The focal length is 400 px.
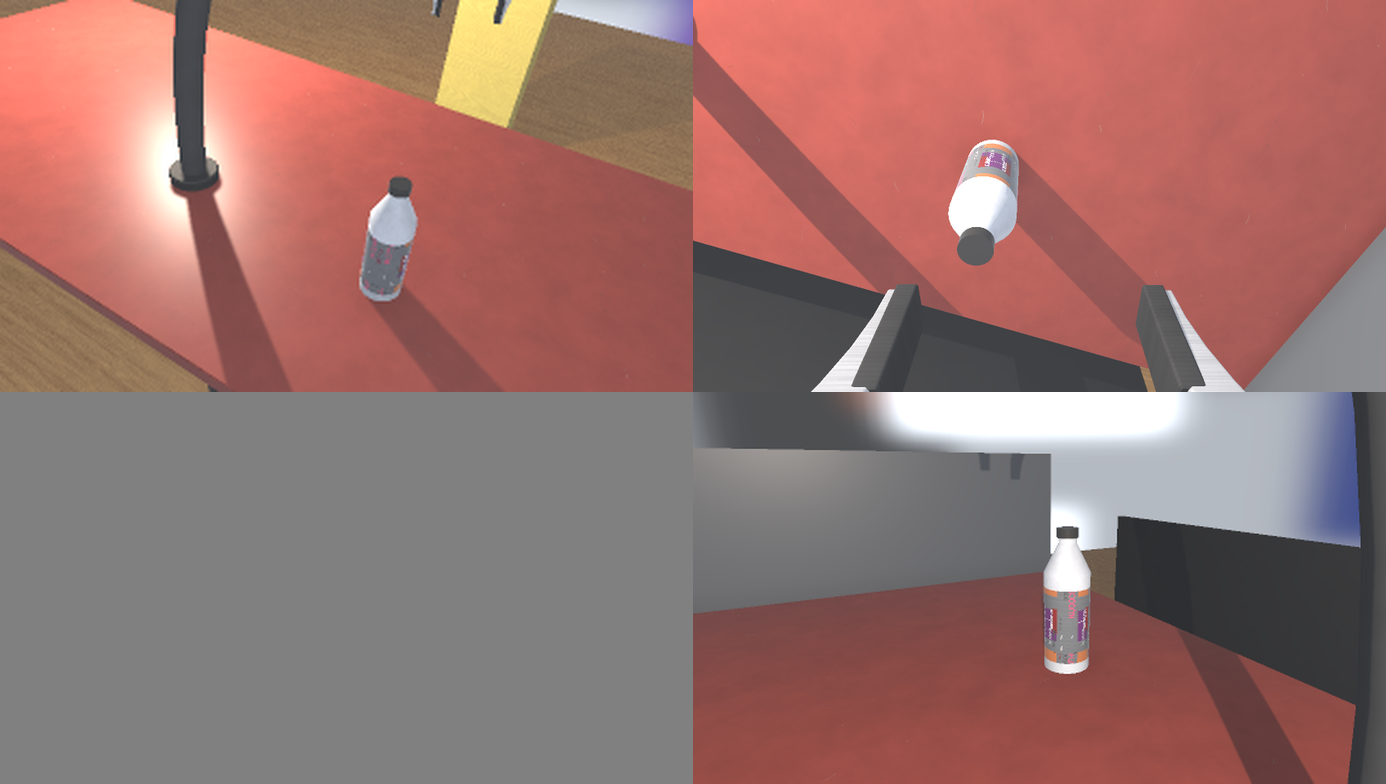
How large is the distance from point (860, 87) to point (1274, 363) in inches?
29.53

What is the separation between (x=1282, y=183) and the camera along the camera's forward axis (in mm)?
532

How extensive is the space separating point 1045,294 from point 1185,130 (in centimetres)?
30.5

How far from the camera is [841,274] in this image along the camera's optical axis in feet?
1.87

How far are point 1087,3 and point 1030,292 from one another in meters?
0.40

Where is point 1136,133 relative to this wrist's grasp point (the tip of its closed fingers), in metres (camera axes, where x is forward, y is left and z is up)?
(0.378, -0.123, 0.110)

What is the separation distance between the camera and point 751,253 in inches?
21.67

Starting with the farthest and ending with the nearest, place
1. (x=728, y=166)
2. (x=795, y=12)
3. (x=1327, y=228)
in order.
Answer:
(x=1327, y=228)
(x=728, y=166)
(x=795, y=12)

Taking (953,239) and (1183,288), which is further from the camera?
(1183,288)

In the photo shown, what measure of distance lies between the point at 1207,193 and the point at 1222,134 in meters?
0.08

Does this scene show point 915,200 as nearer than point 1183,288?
Yes

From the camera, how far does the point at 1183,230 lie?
0.56 meters

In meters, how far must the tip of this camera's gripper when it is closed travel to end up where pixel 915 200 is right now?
0.44

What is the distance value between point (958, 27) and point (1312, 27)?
0.40 meters

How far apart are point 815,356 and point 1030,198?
0.54 metres

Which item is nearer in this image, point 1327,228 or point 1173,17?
point 1173,17

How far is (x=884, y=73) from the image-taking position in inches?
17.94

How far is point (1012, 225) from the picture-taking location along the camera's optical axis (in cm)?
38.0

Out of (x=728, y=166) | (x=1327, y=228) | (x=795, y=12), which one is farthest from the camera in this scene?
(x=1327, y=228)

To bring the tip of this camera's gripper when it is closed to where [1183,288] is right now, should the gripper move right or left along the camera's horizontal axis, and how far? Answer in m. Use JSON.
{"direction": "right", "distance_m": 0.221}

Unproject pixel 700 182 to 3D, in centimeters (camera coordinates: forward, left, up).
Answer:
(50.4, 43.1, 1.7)

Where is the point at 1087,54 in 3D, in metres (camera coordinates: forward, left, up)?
(0.454, -0.056, 0.162)

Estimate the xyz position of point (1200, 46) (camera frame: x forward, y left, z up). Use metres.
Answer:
(0.454, -0.184, 0.171)

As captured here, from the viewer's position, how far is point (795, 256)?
1.822 feet

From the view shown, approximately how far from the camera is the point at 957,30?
439 millimetres

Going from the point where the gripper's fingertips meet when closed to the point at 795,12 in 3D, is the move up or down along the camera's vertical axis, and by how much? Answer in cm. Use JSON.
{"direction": "up", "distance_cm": 22.9}

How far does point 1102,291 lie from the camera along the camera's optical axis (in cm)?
59.8
